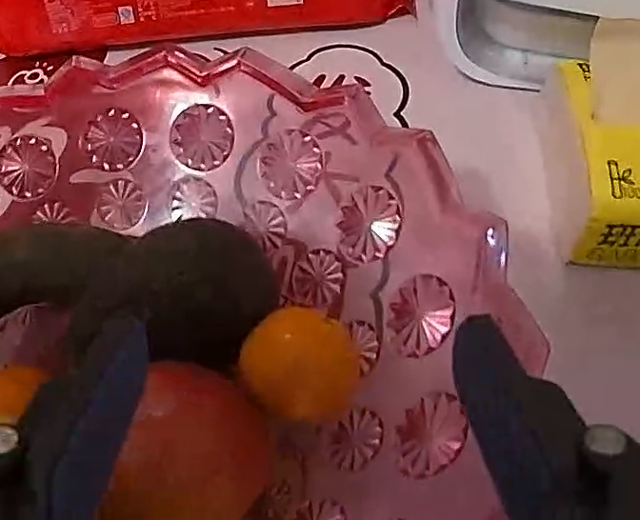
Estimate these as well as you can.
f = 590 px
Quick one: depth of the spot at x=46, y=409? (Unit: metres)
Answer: 0.085 meters
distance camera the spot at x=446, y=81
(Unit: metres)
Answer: 0.321 meters
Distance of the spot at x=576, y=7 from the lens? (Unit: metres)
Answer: 0.238 meters
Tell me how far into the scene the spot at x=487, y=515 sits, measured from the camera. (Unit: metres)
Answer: 0.139 meters
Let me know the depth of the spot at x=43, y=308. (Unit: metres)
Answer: 0.216 meters
